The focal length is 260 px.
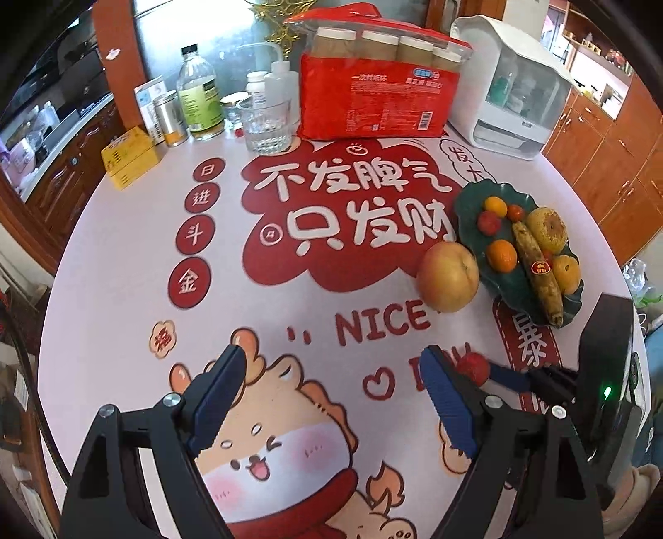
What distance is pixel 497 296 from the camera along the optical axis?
0.831 feet

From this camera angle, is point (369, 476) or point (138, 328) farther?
point (138, 328)

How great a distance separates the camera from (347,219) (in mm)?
294

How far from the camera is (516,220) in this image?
297mm

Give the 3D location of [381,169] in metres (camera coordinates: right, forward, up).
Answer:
(0.077, 0.348, 0.165)

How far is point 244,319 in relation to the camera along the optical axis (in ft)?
0.76

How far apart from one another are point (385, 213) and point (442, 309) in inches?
5.60

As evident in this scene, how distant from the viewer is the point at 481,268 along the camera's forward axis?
24.1 centimetres

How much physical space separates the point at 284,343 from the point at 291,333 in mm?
12

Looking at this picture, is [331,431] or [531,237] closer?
[331,431]

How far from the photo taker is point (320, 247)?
0.897 feet

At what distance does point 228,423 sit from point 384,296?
0.19 meters

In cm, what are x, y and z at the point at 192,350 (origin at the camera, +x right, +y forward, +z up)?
(-13.1, 21.2, -6.6)

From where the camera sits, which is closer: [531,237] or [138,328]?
[138,328]

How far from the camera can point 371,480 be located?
164 millimetres

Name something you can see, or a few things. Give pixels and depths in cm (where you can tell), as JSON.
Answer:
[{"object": "yellow box", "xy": [131, 158], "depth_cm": 30.7}, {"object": "white appliance", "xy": [514, 87]}, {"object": "red fruit", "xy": [473, 367], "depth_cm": 18.8}, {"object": "glass", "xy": [267, 125]}]

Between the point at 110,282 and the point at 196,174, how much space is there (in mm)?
208

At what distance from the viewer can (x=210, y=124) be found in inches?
14.41
